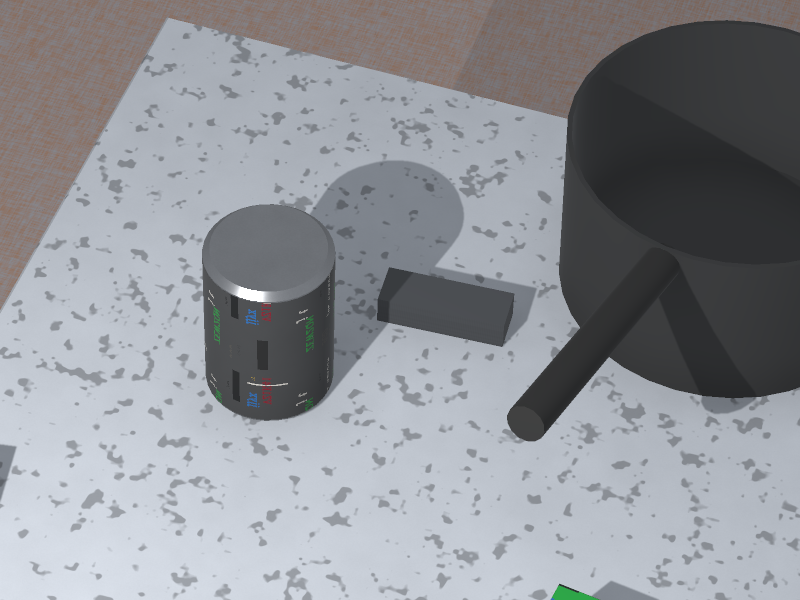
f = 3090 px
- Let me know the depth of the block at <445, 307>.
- 1.81 meters
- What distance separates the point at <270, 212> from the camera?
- 1.73 meters
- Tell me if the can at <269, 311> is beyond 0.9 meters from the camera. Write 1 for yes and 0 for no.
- 1
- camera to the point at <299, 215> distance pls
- 1.73 meters
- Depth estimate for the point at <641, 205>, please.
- 1.89 meters
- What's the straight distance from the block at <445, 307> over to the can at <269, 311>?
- 0.15 meters
